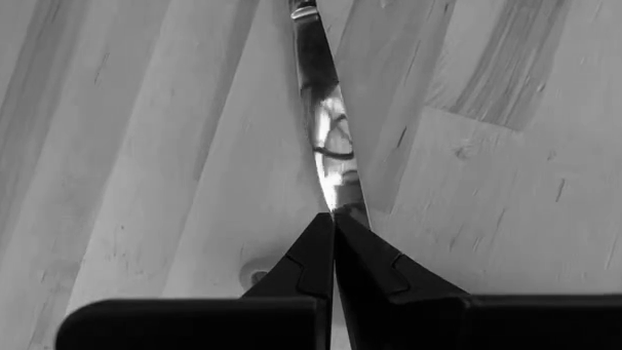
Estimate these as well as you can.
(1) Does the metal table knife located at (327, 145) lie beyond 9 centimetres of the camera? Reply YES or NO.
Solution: YES
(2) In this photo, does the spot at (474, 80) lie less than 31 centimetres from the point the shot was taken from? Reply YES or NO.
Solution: YES
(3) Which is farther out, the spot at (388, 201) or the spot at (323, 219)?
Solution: My answer is the spot at (388, 201).
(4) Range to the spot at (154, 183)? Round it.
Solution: Roughly 16 centimetres.
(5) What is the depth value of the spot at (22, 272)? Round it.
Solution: Estimated at 17 centimetres.
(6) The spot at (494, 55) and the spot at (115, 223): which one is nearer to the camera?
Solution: Going with the spot at (494, 55).
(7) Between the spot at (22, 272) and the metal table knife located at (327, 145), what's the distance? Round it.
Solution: 17 centimetres
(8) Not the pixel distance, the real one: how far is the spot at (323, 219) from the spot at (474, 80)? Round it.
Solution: About 9 centimetres apart.
